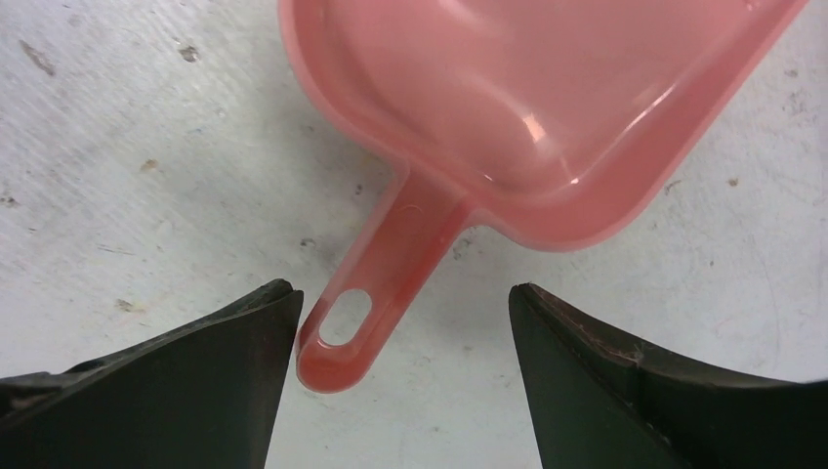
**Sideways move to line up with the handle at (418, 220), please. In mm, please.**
5 millimeters right

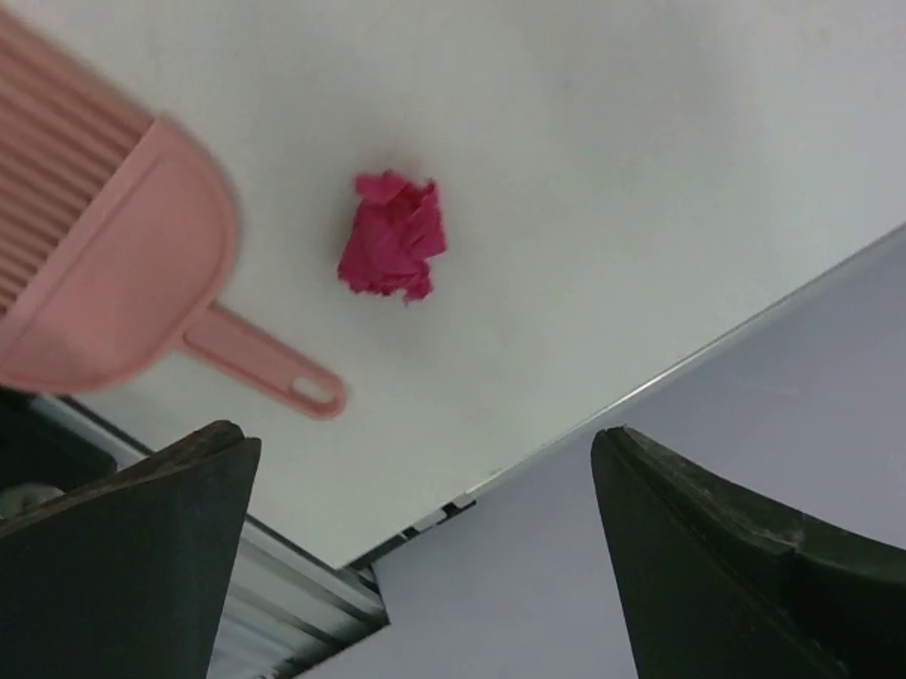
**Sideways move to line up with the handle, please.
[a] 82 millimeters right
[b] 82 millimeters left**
[b] 82 millimeters left

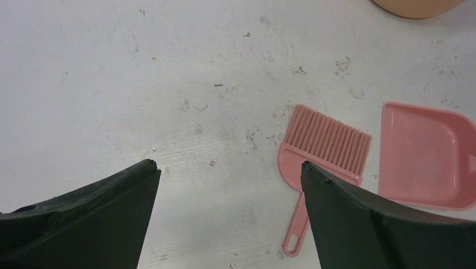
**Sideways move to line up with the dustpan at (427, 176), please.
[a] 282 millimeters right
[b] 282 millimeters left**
[a] 282 millimeters right

